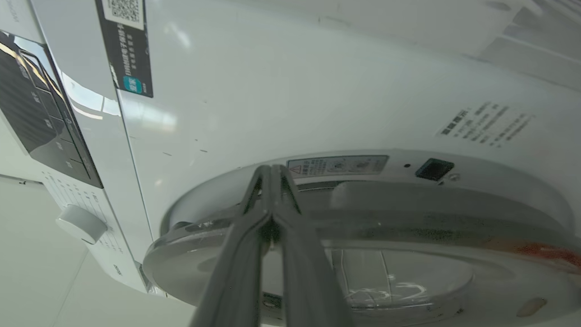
Is the washing machine door at (x=415, y=228) in front of the spot at pixel (x=166, y=133), as seen from the camera? Answer: yes
Is the spot at pixel (x=310, y=152) in front of the spot at pixel (x=245, y=84), as seen from the camera? Answer: no
What's the as-the-crow-flies distance from the spot at pixel (x=399, y=86) to the washing machine door at (x=415, y=228)? In meters, please. Answer: 0.085 m
The spot at pixel (x=166, y=133) to the spot at pixel (x=330, y=75), how far? In meters, please. Answer: 0.125 m
The spot at pixel (x=440, y=84): more than 0.4 m from the lens or not? Answer: no
